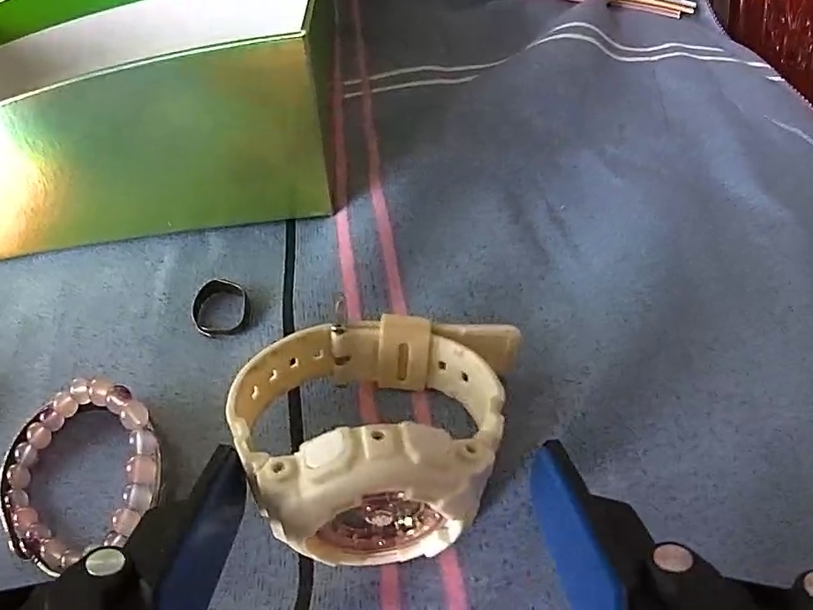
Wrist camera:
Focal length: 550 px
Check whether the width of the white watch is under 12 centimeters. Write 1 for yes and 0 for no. 1
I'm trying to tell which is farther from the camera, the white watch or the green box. the green box
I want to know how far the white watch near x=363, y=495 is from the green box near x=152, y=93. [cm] about 12.9 centimeters
